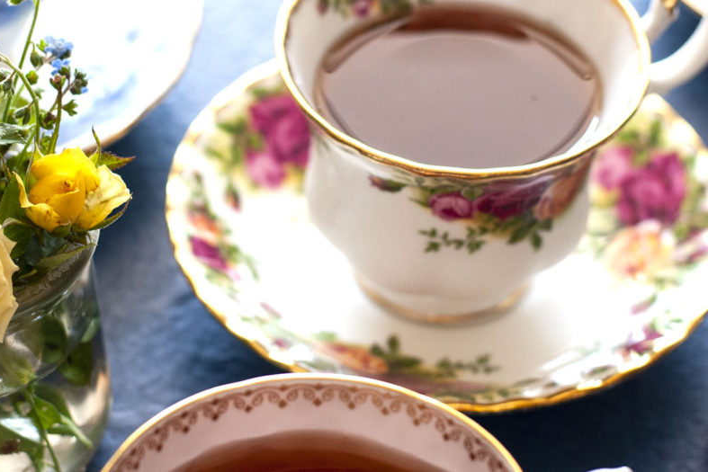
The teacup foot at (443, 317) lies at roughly 0.383 metres from the camera.
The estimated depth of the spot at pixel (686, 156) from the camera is 0.411 metres.
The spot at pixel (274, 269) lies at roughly 0.399 metres from the camera.
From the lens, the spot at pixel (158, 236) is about 0.404 metres away.
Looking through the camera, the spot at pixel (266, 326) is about 0.376 metres away.
